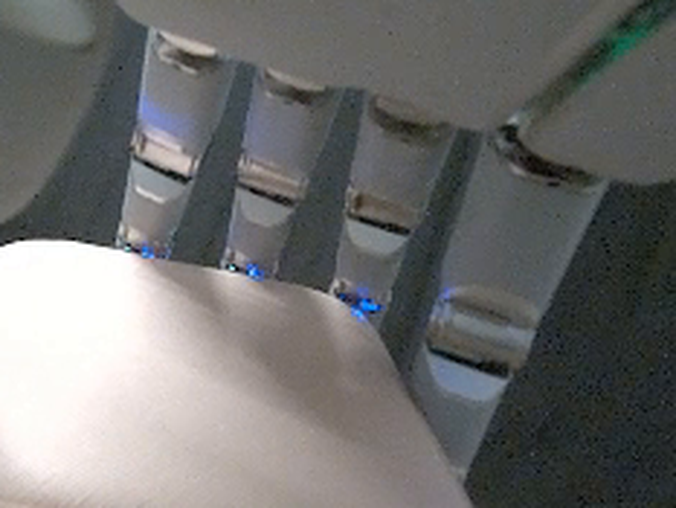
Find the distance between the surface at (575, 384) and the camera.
About 82.2 centimeters.

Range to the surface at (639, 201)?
About 87.5 centimeters.

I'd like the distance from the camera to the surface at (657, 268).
About 85.4 centimeters.

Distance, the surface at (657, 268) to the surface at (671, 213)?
About 6.5 centimeters.

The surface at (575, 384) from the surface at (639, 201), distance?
About 22.0 centimeters.

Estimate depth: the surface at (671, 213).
About 87.0 centimeters.

